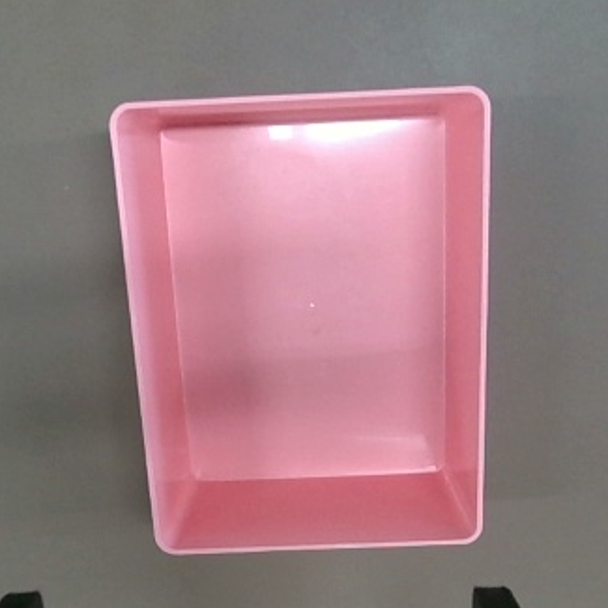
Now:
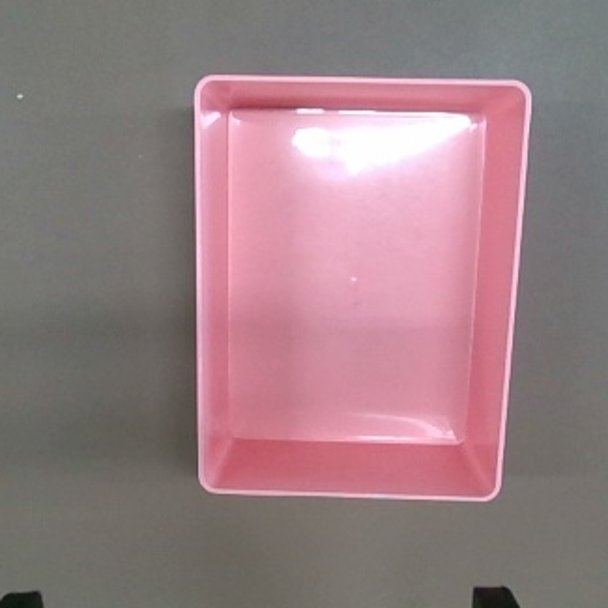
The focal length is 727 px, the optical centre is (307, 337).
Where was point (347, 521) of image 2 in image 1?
[324, 558]
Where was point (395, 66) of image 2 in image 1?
[340, 69]
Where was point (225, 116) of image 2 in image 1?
[155, 139]
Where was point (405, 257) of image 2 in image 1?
[366, 277]
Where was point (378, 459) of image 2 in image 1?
[352, 496]
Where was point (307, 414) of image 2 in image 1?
[273, 450]
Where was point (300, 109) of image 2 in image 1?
[239, 125]
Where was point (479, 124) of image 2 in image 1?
[439, 128]
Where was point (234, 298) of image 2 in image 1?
[184, 333]
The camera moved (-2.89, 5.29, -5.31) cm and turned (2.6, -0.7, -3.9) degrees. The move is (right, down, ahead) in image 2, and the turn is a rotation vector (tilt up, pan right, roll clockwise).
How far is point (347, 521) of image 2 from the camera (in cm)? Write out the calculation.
In image 1: (324, 558)
Lens distortion: small
With the camera's turn undone = (324, 558) rotated by (-2.6, 0.7, 3.9) degrees = (317, 596)
Disparity in y = 596 - 521 = 75 px
Pixels from centre = 596 - 337 = 259 px
Depth = (focal length × move down - pixels from centre × move ahead) / disparity = (727 × 5.29 - 259 × (-5.31)) / 75 = (3845.83 - (-1375.29)) / 75 = 5221.12 / 75 = 69.6 cm
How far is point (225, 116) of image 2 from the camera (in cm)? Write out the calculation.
In image 1: (155, 139)
Lens distortion: small
With the camera's turn undone = (155, 139) rotated by (-2.6, 0.7, 3.9) degrees = (178, 165)
Disparity in y = 165 - 116 = 49 px
Pixels from centre = 165 - 337 = -172 px
Depth = (focal length × move down - pixels from centre × move ahead) / disparity = (727 × 5.29 - (-172) × (-5.31)) / 49 = (3845.83 - 913.32) / 49 = 2932.51 / 49 = 59.8 cm
